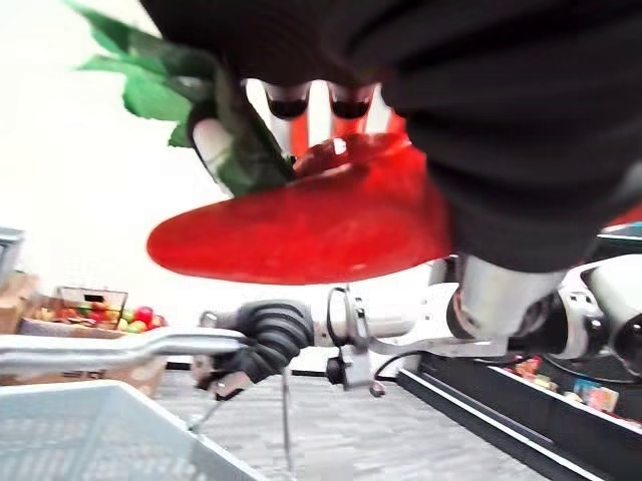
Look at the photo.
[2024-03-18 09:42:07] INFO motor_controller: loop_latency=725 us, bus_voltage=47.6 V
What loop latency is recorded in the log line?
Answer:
The recorded loop latency is 725 us.
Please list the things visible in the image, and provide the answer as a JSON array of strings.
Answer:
["robotic hand", "red object with green leaves", "robotic arm", "light grey plastic basket", "cardboard box", "assorted produce", "black shelving", "grey floor", "white wall"]
quick check: the surface at (314, 163) or the point at (300, 225) closer to cam?
Answer:
From the camera's viewpoint, the closer of the surface at (314, 163) and the point at (300, 225) is the point at (300, 225).
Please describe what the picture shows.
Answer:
The picture shows a dark robotic hand holding a glossy red object with green leaves in a bright room, with another robotic arm, a light grey basket and a box of produce beyond it.
how far apart the surface at (436, 134) and the point at (300, 225)
Use millimeters.
Answer:
The estimated distance from the point at (300, 225) to the surface at (436, 134) is 41 mm.
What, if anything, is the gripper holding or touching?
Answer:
A glossy red object with green leaves
